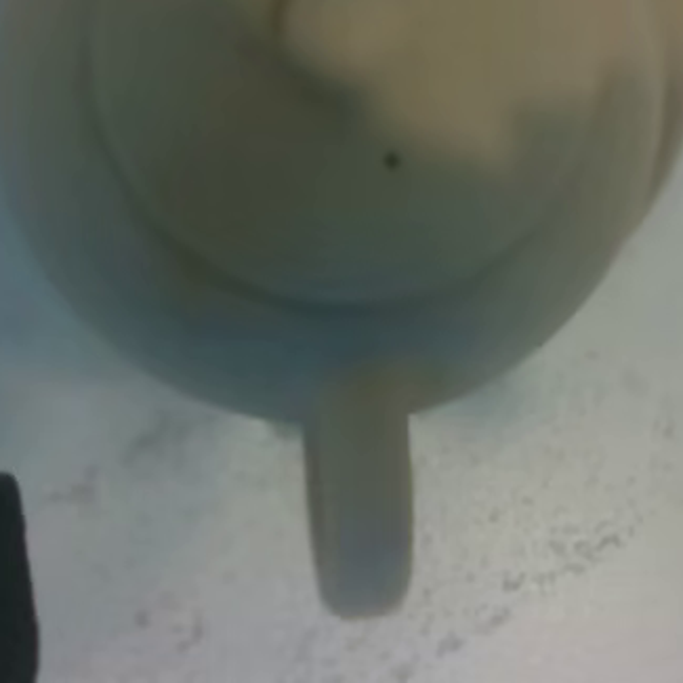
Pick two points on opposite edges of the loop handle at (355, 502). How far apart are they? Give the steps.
Physical size ≈ 1.7 cm
Edge pixels: (307, 506), (412, 499)
Size in pixels = sqrt((412 - 307)^2 + (506 - 499)^2) = 105 px
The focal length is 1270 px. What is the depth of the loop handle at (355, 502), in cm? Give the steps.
Distance from the camera = focal length * physical size / size in pixels = 1270 * 1.7 / 105 = 20.6 cm
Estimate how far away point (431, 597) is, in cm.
20.7
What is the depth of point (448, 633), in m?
0.208
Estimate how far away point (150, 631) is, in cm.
20.6
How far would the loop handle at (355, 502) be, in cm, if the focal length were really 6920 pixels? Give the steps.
Distance from the camera = focal length * physical size / size in pixels = 6920 * 1.7 / 105 = 112.0 cm
